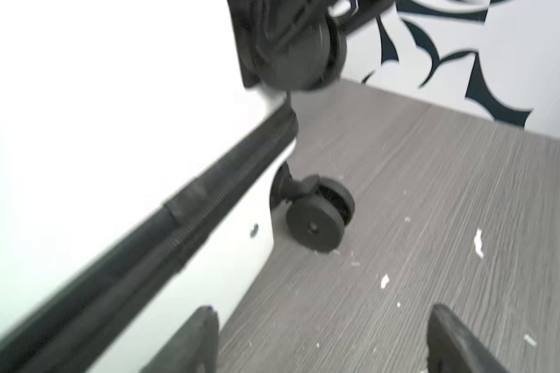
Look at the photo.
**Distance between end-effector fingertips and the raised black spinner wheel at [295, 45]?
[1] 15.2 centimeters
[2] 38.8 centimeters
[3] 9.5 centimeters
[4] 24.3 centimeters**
[1]

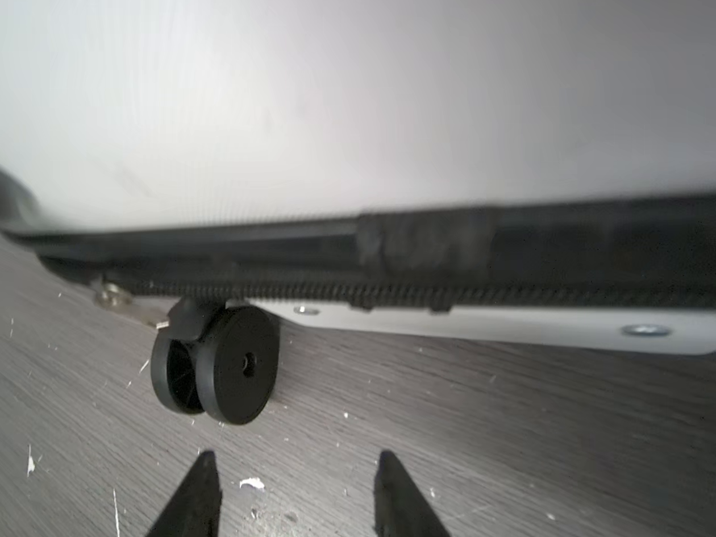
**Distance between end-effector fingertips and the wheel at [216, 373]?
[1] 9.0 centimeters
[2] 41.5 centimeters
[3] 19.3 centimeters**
[1]

